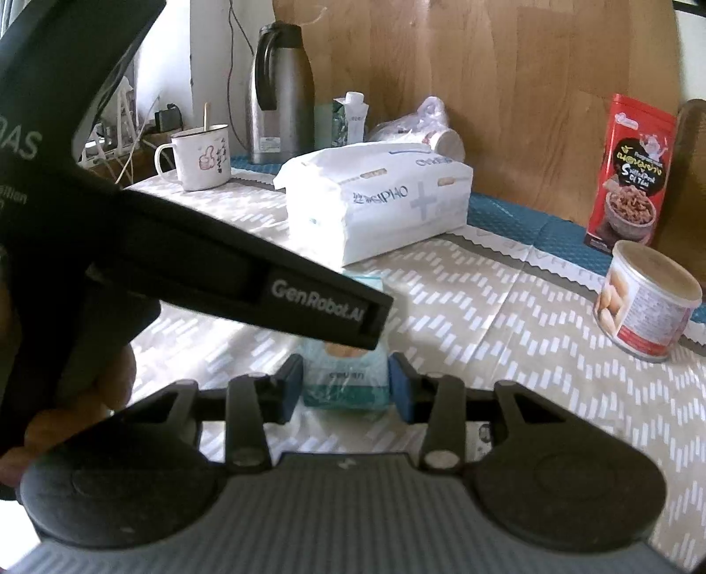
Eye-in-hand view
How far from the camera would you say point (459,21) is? Roughly 36.9 centimetres.
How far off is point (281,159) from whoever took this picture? Looks like 53.2 centimetres.
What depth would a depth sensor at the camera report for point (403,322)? It's about 19.5 centimetres away.
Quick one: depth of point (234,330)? Point (234,330) sits about 18.9 centimetres away.
